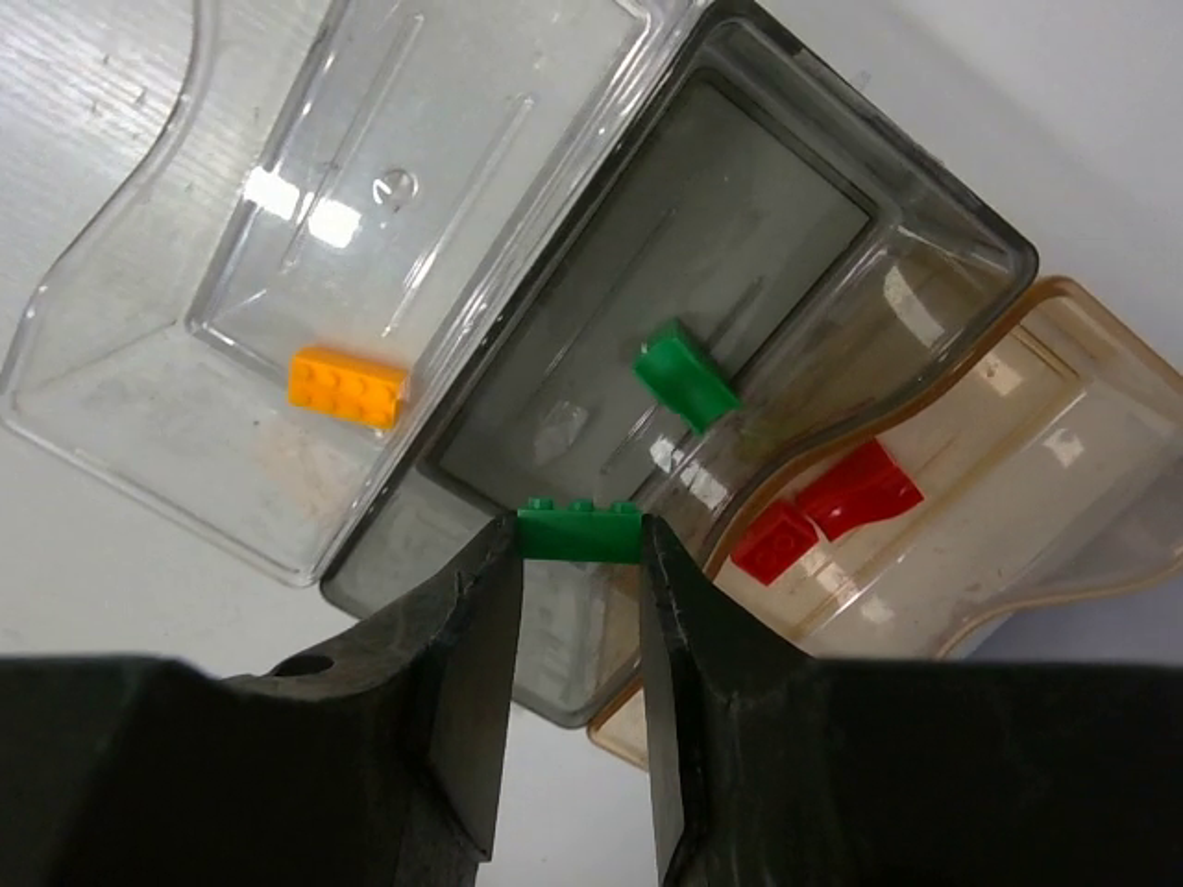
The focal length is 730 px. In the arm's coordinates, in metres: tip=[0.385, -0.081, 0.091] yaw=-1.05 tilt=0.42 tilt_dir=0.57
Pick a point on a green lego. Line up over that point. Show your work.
Green lego: at (581, 534)
Where the gripper would land: (580, 529)
Gap right in the image ≈ 0.001 m
Gap up in the image ≈ 0.005 m
Image right, in the arm's axes = (cos(yaw), sin(yaw)) = (cos(-1.05), sin(-1.05)) = (0.498, -0.867)
Image up, in the arm's axes = (-sin(yaw), cos(yaw)) = (0.867, 0.498)
Move = gap right × image right + gap up × image up = 0.001 × (0.498, -0.867) + 0.005 × (0.867, 0.498) = (0.005, 0.002) m
Goal = tip + move = (0.385, -0.081) + (0.005, 0.002) = (0.390, -0.079) m
Length of the move = √(0.005² + 0.002²) = 0.005 m
Already lined up (within 0.02 m)? 0.005 < 0.02, so yes
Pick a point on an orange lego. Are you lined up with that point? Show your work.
Orange lego: at (342, 387)
Where the gripper would land: (580, 529)
Gap right in the image ≈ -0.073 m
Gap up in the image ≈ 0.004 m
Image right, in the arm's axes = (cos(yaw), sin(yaw)) = (cos(-1.05), sin(-1.05)) = (0.498, -0.867)
Image up, in the arm's axes = (-sin(yaw), cos(yaw)) = (0.867, 0.498)
Move = gap right × image right + gap up × image up = -0.073 × (0.498, -0.867) + 0.004 × (0.867, 0.498) = (-0.033, 0.065) m
Goal = tip + move = (0.385, -0.081) + (-0.033, 0.065) = (0.352, -0.016) m
Length of the move = √((-0.033)² + 0.065²) = 0.073 m
Lined up (within 0.02 m)? 0.073 ≥ 0.02, so no
